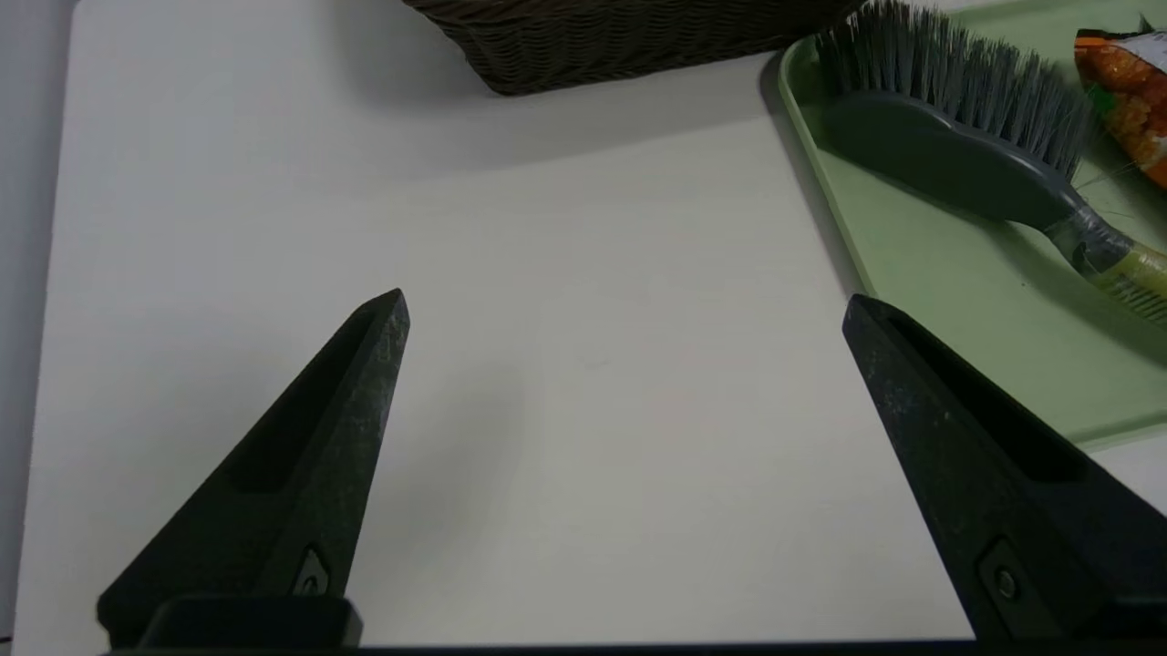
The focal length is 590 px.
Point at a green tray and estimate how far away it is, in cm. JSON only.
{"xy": [974, 274], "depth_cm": 31.3}
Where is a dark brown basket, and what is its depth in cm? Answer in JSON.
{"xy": [541, 44], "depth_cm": 30.8}
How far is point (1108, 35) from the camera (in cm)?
31.1
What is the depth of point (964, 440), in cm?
8.4
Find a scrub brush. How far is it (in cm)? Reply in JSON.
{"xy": [958, 115], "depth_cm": 30.1}
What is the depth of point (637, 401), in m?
0.293
